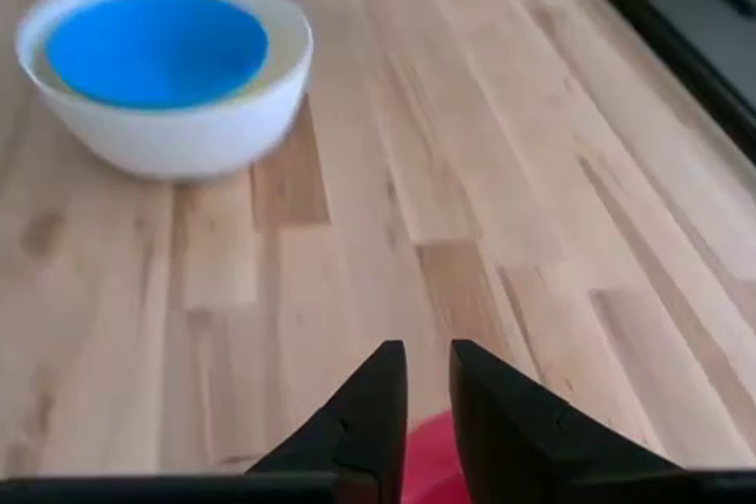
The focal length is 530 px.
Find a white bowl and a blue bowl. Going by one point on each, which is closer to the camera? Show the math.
White bowl: pixel (187, 143), depth ≈ 27.3 cm
Blue bowl: pixel (155, 49), depth ≈ 34.0 cm
Comparison: 27.3 < 34.0
Answer: white bowl
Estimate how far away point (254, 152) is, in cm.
30.7
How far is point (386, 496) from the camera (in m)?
0.061
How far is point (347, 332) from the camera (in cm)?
26.0
